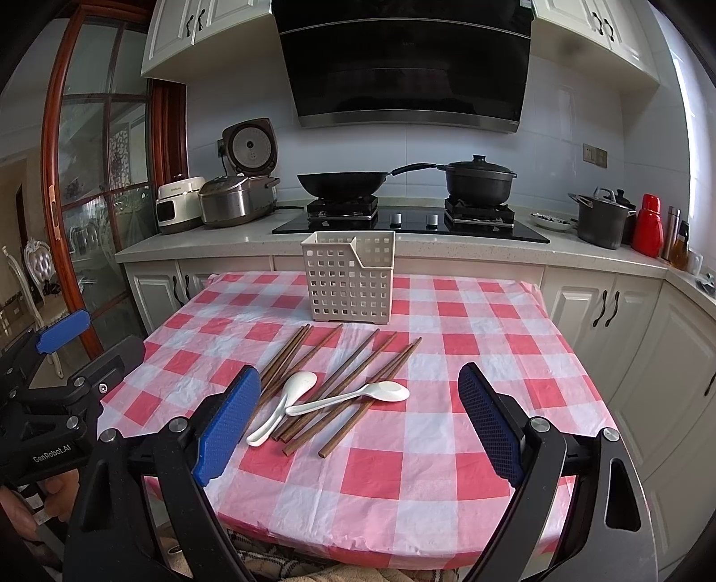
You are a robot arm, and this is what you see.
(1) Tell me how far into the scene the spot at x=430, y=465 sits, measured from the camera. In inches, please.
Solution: Close to 9.4 inches.
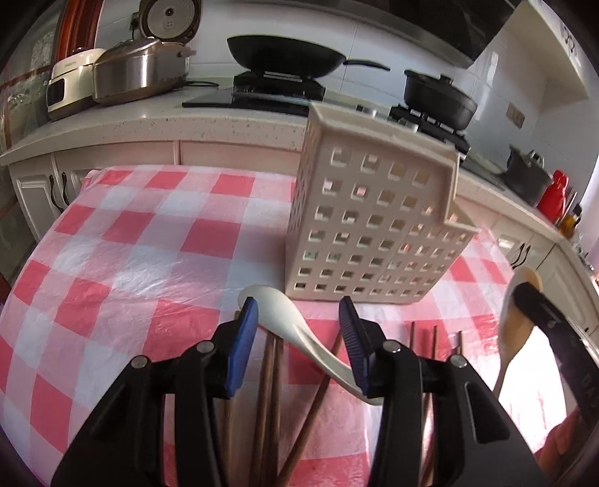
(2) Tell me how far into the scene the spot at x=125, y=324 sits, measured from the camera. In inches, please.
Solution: Close to 5.6 inches.
